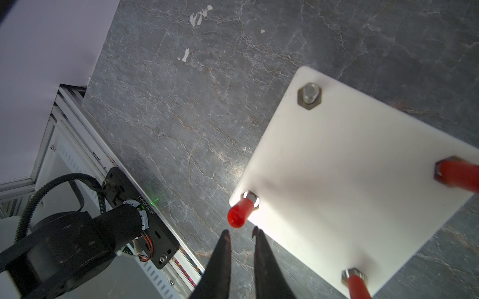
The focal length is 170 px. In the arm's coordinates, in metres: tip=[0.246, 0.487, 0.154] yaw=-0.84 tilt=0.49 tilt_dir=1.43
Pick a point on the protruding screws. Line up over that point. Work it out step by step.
Protruding screws: pixel (308, 95)
Where the gripper would land: (255, 214)
Error right in the picture: about 0.034 m
Error up in the picture: about 0.078 m
Picture right, in the arm's axes = (cos(yaw), sin(yaw)) = (cos(-0.84), sin(-0.84)) = (0.667, -0.745)
Picture up, in the arm's axes = (-sin(yaw), cos(yaw)) = (0.745, 0.667)
Move = error right * picture right + error up * picture up = 0.034 * (0.667, -0.745) + 0.078 * (0.745, 0.667) = (0.081, 0.027) m
Goal = tip + move = (0.246, 0.487) + (0.081, 0.027) = (0.327, 0.514) m
Length of the move = sqrt(0.081^2 + 0.027^2) = 0.085 m
Lined up to begin with (within 0.02 m)? 0.085 >= 0.02, so no
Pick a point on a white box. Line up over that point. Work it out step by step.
White box: pixel (350, 181)
Where the gripper would land: (255, 214)
Error right in the picture: about 0.059 m
Error up in the picture: about 0.030 m
Picture right, in the arm's axes = (cos(yaw), sin(yaw)) = (cos(-0.84), sin(-0.84)) = (0.667, -0.745)
Picture up, in the arm's axes = (-sin(yaw), cos(yaw)) = (0.745, 0.667)
Move = error right * picture right + error up * picture up = 0.059 * (0.667, -0.745) + 0.030 * (0.745, 0.667) = (0.062, -0.024) m
Goal = tip + move = (0.246, 0.487) + (0.062, -0.024) = (0.308, 0.463) m
Length of the move = sqrt(0.062^2 + (-0.024)^2) = 0.066 m
Lined up to begin with (within 0.02 m)? 0.066 >= 0.02, so no
